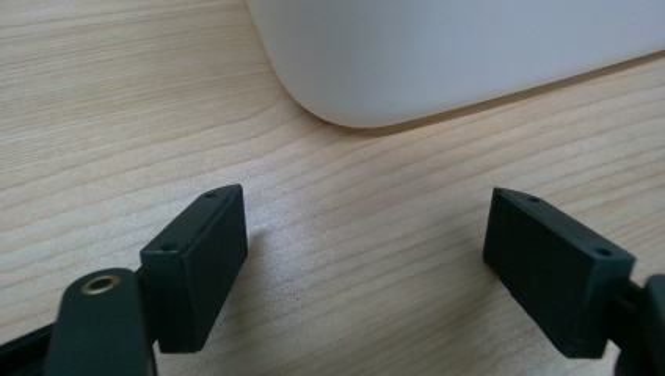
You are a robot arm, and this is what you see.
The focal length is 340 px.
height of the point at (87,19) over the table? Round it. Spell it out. Zero inches
